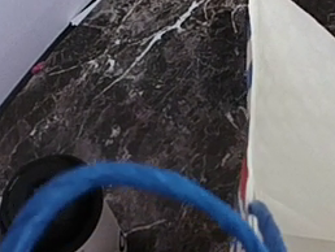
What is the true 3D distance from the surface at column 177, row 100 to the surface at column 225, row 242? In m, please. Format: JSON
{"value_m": 0.178}

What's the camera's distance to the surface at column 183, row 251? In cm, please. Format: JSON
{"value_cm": 40.2}

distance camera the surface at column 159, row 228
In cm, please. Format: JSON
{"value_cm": 42.1}

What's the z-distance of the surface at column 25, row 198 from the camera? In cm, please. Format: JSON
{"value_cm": 32.9}

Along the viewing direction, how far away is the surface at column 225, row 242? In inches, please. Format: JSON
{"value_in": 15.6}

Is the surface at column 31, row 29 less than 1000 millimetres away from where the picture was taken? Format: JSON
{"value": true}

